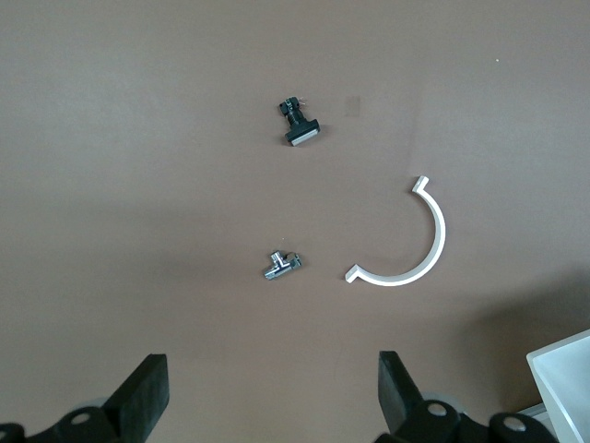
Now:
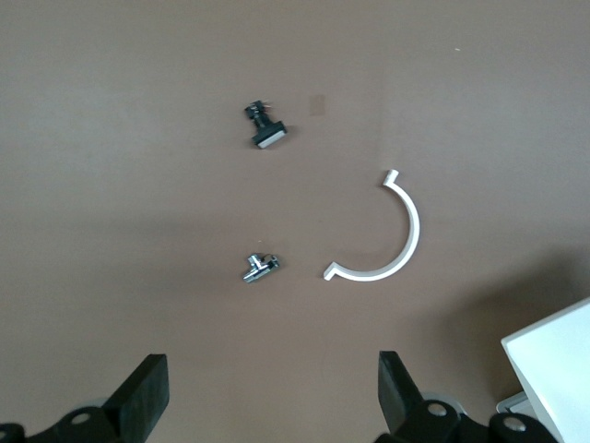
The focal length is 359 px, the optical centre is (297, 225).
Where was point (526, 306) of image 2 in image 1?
[544, 321]
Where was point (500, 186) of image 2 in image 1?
[528, 200]
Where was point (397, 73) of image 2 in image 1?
[435, 79]
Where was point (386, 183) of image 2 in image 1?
[416, 189]
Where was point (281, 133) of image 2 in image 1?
[314, 132]
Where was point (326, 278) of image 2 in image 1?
[348, 280]
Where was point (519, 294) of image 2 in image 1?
[538, 309]
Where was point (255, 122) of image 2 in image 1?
[289, 118]
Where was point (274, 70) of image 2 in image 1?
[311, 67]
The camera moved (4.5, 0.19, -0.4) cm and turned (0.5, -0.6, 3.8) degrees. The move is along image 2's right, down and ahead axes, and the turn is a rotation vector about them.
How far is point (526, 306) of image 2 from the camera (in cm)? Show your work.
In image 1: (544, 321)
Lens distortion: small
Without the rotation = (544, 321) rotated by (-0.5, 0.6, -3.8) degrees = (556, 308)
Disparity in x = 556 − 526 = 30 px
Pixels from centre = 556 − 297 = 259 px
Depth = (focal length × move right − pixels from centre × move ahead) / disparity = (359 × 4.5 − 259 × (-0.4)) / 30 = (1615.5 − (-103.6)) / 30 = 1719.1 / 30 = 57.3 cm
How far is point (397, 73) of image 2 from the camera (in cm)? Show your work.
In image 1: (435, 79)
Lens distortion: small
Without the rotation = (435, 79) rotated by (-0.5, 0.6, -3.8) degrees = (429, 73)
Disparity in x = 429 − 397 = 32 px
Pixels from centre = 429 − 297 = 132 px
Depth = (focal length × move right − pixels from centre × move ahead) / disparity = (359 × 4.5 − 132 × (-0.4)) / 32 = (1615.5 − (-52.8)) / 32 = 1668.3 / 32 = 52.1 cm
